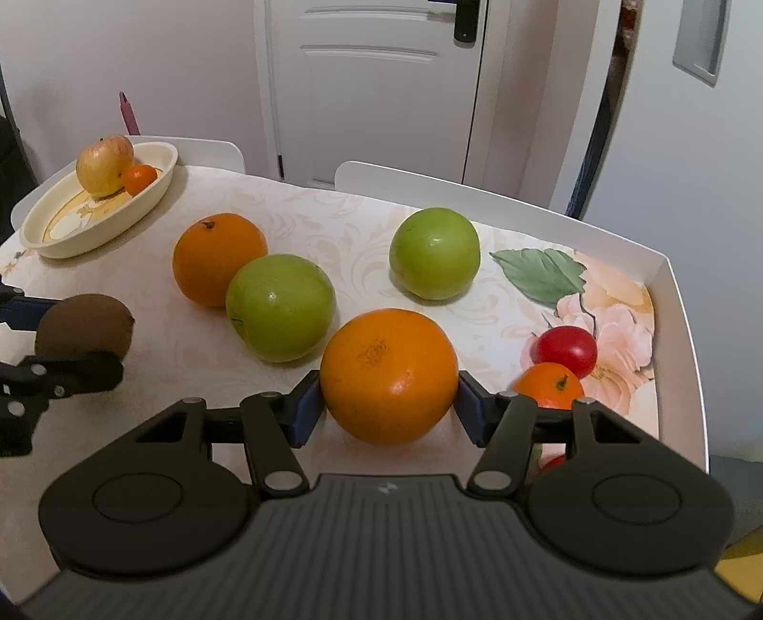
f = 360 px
If the arm slides the apple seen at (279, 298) to the right in the image, does that move it away from or toward the kiwi?
Away from
If this image were mirrored top-to-bottom, would the kiwi then be to the left or right of the apple?
Left
